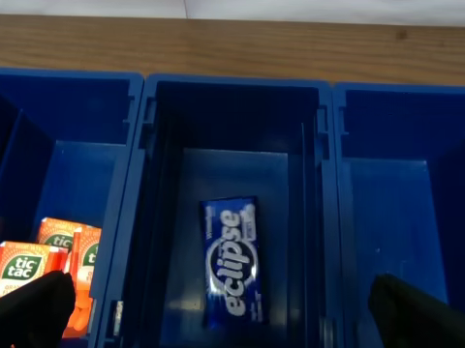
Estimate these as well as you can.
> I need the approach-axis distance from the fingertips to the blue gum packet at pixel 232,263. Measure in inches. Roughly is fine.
3 inches.
